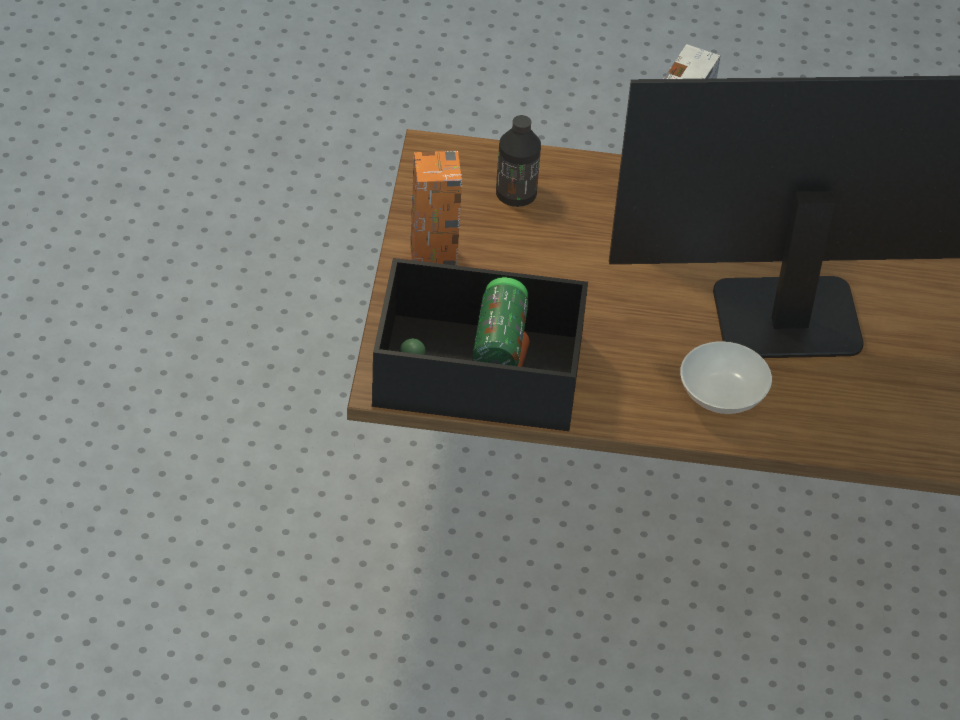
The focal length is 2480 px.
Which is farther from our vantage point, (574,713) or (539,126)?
(539,126)

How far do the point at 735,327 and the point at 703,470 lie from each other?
73.9cm

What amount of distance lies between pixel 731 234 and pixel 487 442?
97.4 cm

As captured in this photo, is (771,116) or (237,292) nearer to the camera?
(771,116)

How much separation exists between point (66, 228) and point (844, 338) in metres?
1.75

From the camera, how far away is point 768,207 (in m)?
3.71

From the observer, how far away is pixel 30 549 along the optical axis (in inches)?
171.67

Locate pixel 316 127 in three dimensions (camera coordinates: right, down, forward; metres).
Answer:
(-0.340, -0.483, 5.148)

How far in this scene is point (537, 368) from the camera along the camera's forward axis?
3.80 meters

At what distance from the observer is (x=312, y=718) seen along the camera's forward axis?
13.605 feet

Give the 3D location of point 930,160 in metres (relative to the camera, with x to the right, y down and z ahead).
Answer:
(0.666, -0.295, 3.663)

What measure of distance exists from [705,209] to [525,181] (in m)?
0.41

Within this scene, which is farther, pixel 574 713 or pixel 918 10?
pixel 918 10

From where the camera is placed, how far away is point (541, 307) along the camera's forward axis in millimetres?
3806

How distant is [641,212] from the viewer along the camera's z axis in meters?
3.70

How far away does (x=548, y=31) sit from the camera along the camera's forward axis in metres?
5.40

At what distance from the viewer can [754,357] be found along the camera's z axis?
12.433 feet
